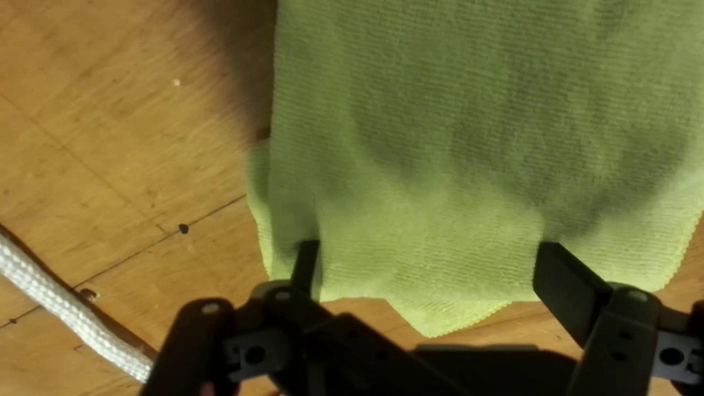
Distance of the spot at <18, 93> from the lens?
163 millimetres

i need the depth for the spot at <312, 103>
139 millimetres

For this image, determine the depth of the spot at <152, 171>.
182 millimetres

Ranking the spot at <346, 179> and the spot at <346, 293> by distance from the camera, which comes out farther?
The spot at <346, 293>

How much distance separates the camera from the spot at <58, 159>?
181 millimetres

